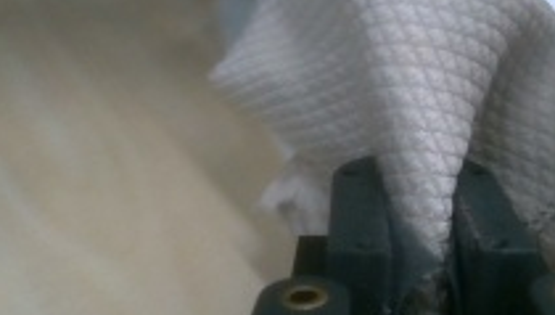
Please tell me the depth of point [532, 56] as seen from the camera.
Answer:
0.087 m
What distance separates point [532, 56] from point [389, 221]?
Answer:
0.035 m
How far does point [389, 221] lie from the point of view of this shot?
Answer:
0.084 m
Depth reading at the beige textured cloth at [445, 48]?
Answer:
0.081 m
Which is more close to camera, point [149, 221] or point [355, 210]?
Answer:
point [355, 210]
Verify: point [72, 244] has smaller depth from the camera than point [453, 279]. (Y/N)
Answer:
N
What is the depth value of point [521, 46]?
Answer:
0.085 m
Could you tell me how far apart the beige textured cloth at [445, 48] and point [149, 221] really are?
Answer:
0.092 m
